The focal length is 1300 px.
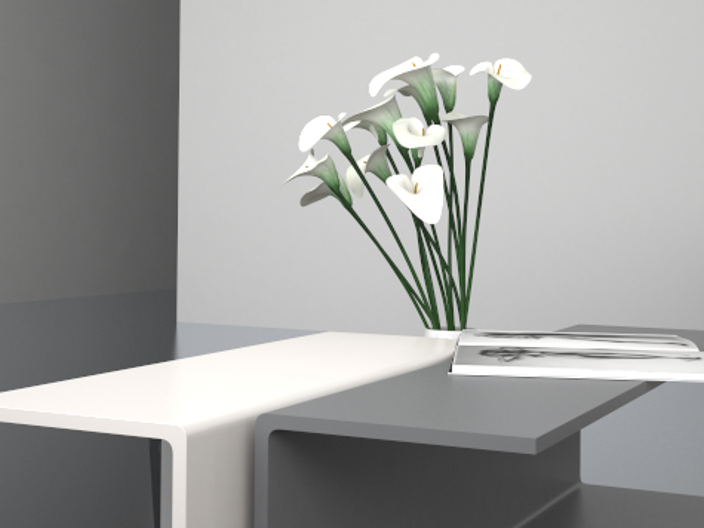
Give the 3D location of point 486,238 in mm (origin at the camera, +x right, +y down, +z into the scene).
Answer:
(544, -109, 5354)

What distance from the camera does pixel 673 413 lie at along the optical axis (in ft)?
11.6

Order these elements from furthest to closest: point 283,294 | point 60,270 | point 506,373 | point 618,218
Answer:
point 60,270
point 283,294
point 618,218
point 506,373

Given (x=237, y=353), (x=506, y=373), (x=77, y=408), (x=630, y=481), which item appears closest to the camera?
(x=77, y=408)

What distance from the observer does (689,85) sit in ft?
16.3

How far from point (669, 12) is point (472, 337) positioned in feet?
10.9

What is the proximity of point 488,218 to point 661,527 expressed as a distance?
10.6 feet

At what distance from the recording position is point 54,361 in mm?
4427

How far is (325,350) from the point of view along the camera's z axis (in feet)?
6.45

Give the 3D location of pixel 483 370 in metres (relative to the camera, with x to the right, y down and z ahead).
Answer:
(0.17, 0.14, 1.71)

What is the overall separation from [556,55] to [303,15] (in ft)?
3.83

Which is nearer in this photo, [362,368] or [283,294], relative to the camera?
[362,368]

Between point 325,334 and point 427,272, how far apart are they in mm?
310

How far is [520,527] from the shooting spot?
215 cm

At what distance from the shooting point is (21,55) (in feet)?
23.2

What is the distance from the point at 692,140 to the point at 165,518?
3680 mm

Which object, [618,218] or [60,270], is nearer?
[618,218]

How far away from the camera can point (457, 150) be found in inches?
212

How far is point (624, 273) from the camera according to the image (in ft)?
16.8

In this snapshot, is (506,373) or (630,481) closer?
(506,373)

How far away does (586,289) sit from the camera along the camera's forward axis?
5.18 meters

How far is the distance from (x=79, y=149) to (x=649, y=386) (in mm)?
6233

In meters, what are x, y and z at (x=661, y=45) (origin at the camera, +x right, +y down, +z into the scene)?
(1.17, -0.83, 5.02)
